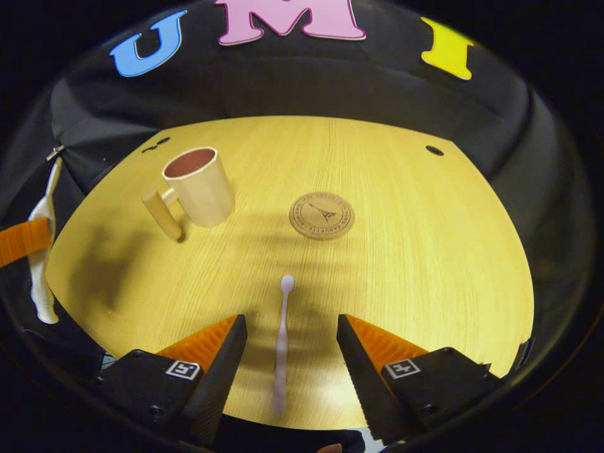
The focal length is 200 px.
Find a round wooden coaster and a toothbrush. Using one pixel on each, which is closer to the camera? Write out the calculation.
Round wooden coaster: at (321, 214), depth ≈ 27.1 cm
Toothbrush: at (287, 282), depth ≈ 21.3 cm
Depths: 21.3 < 27.1
Answer: toothbrush
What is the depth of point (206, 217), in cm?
25.8
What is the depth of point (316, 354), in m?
0.16
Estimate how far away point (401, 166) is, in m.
0.34
